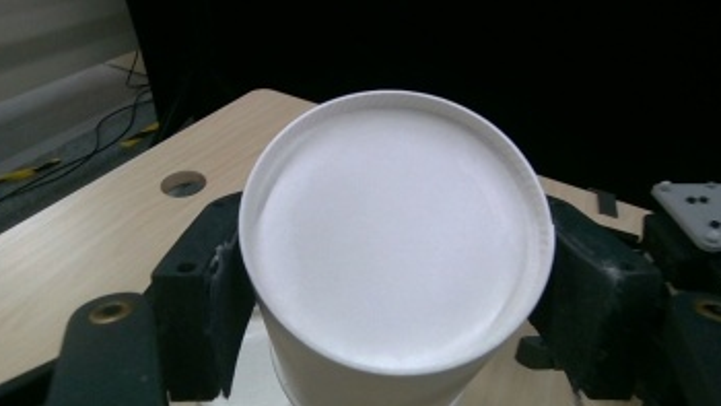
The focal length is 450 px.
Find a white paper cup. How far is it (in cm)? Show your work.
Location: (398, 229)
Edge pixels: (262, 155), (492, 350)
Size in the image = sqrt((492 - 262)**2 + (350 - 155)**2) = 302 px
True size ~ 5.2 cm
Depth = focal length * true size / size in the image = 450 * 5.2 / 302 = 7.7 cm
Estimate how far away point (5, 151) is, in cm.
159.5
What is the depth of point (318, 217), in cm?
8.5
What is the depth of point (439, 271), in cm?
8.2
